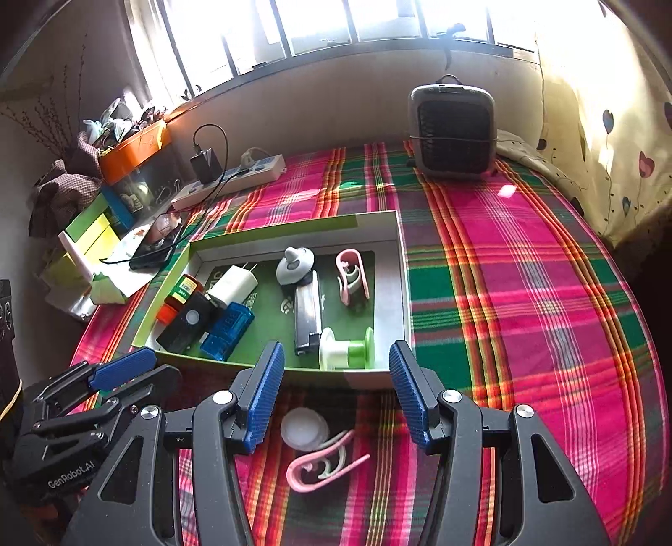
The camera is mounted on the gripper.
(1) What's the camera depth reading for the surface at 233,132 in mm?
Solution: 509
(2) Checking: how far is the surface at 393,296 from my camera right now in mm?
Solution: 202
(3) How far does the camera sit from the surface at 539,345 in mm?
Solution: 142
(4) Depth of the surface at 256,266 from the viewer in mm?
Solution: 264
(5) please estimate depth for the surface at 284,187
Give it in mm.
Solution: 390
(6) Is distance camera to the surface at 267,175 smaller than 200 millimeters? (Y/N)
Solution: N
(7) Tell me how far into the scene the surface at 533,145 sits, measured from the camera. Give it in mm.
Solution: 367
